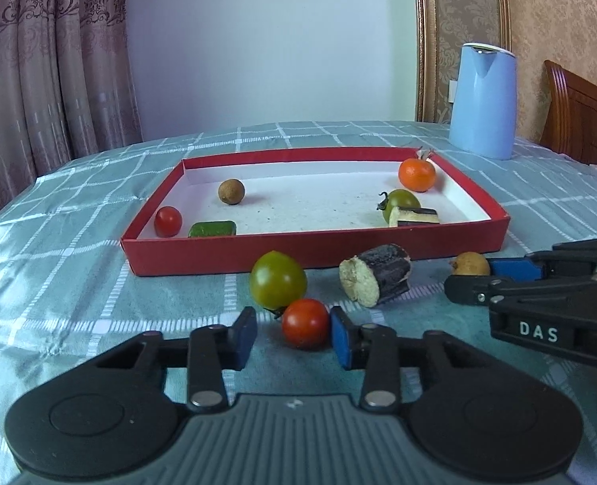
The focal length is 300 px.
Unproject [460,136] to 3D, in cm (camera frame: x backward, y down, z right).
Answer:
(-51.5, -21.8, 33.4)

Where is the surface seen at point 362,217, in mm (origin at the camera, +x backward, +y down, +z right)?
(-275, -24, 61)

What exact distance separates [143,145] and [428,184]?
606 mm

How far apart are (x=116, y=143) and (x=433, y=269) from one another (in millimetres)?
1355

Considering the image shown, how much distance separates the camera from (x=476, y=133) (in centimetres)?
48.0

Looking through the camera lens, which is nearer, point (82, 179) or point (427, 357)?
point (427, 357)

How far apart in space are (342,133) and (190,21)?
0.952 metres

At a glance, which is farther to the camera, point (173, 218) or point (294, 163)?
point (294, 163)

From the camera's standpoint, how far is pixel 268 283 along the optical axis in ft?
0.551

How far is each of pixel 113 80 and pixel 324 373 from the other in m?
1.425

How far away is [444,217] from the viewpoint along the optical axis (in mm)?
273

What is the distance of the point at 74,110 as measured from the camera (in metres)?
0.750

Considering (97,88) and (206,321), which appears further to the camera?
(97,88)

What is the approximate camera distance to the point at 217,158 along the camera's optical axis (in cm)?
34.6

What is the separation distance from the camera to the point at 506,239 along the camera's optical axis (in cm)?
23.7

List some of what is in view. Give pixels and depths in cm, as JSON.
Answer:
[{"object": "red cherry tomato", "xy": [305, 323], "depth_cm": 14.7}, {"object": "plain pale wall", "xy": [270, 53], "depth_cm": 100.2}, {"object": "gold-framed damask wallpaper panel", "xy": [457, 26], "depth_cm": 75.8}]

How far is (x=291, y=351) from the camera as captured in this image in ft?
0.491

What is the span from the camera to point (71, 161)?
577mm
